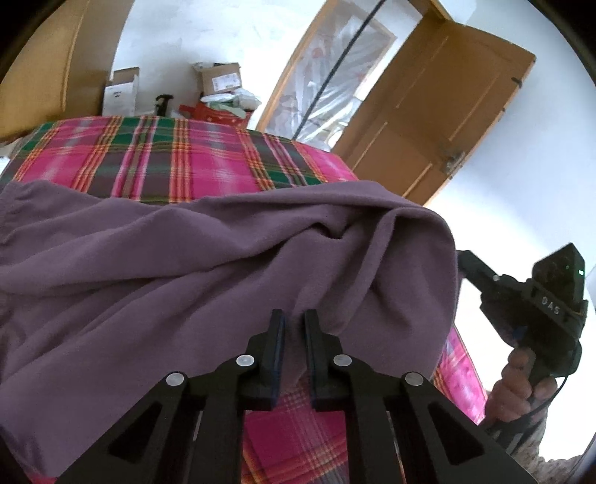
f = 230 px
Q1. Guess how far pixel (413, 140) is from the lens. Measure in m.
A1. About 1.197 m

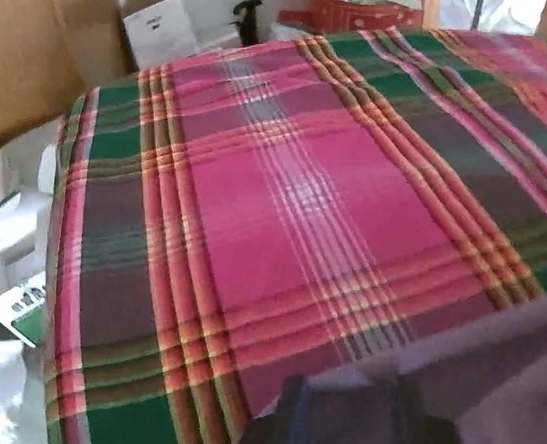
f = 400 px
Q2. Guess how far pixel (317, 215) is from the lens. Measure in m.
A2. About 0.198 m

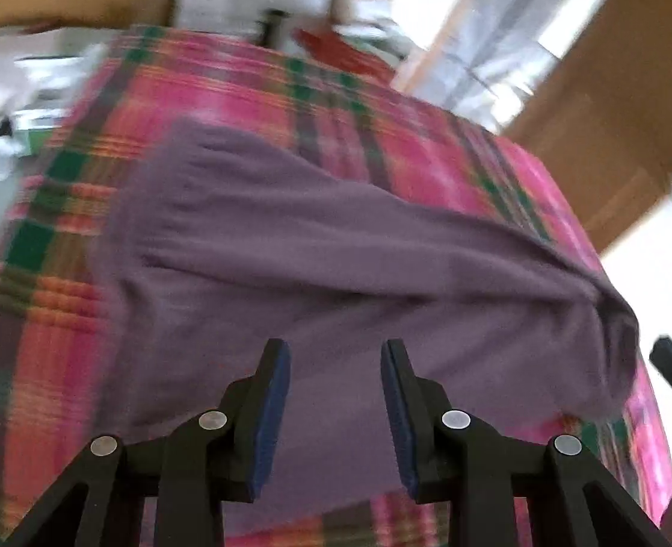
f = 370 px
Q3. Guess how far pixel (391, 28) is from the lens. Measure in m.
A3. About 1.014 m

